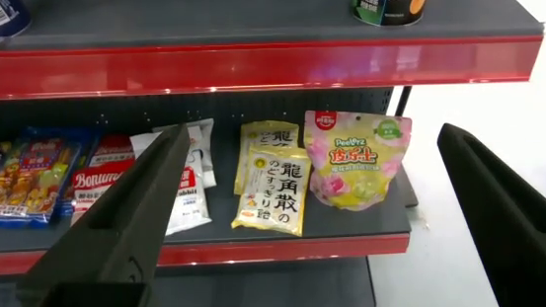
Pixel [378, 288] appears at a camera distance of 1091 mm.
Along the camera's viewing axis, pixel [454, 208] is 1252 mm out.
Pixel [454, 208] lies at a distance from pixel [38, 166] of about 1346 mm.
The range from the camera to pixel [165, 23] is 301 mm.
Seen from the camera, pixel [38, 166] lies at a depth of 710 mm.
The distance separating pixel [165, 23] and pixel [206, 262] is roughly 487 mm.
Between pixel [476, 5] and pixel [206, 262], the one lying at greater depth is pixel [206, 262].
